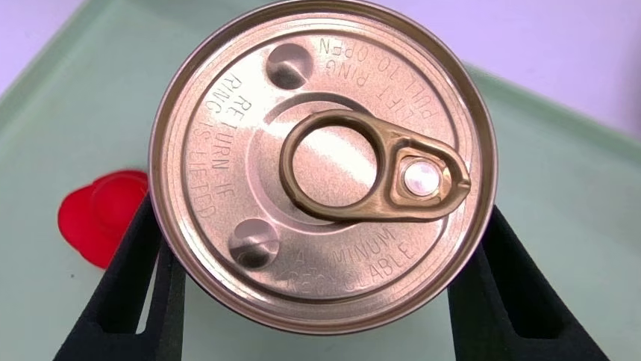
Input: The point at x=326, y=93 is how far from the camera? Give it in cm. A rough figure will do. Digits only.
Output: 10
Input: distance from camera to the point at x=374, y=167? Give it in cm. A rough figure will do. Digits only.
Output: 10
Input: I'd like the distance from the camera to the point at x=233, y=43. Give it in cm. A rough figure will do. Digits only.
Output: 10
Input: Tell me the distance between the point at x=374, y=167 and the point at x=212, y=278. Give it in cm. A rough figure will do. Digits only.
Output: 4
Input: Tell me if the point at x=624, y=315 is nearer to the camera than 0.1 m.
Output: No
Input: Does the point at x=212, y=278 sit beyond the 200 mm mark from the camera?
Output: No
